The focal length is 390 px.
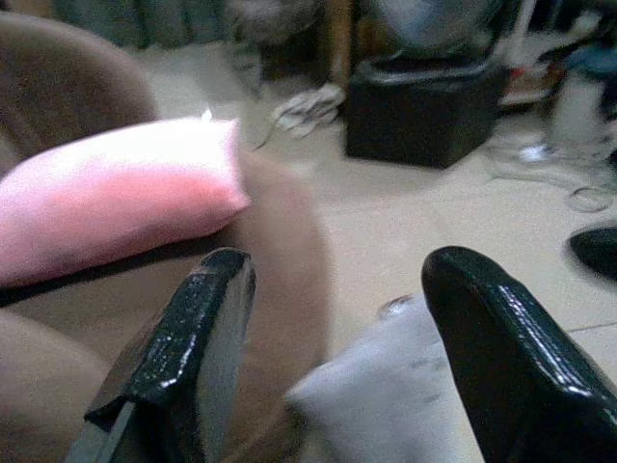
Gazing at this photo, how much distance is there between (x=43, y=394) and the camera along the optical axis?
294mm

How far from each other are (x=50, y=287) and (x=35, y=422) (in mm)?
323

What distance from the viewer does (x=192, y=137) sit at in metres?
0.536

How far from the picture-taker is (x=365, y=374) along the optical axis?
0.491 metres

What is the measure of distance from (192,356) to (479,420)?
0.056 m

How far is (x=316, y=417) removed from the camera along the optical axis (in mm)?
465

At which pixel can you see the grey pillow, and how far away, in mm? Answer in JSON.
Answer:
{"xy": [386, 395], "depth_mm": 496}

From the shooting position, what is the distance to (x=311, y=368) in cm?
50.5

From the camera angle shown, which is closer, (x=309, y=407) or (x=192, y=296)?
(x=192, y=296)

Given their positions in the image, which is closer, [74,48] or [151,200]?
[151,200]

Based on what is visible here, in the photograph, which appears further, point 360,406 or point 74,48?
point 74,48

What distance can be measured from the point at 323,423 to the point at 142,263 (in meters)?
0.324

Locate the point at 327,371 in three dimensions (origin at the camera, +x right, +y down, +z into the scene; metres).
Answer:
(0.019, 0.171, 0.487)

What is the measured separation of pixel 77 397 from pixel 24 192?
0.301m

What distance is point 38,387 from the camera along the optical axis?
29.2 cm

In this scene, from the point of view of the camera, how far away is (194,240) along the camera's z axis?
0.579 metres

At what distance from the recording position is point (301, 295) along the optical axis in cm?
55.0

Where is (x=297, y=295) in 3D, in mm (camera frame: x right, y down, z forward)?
(-20, 87, 548)
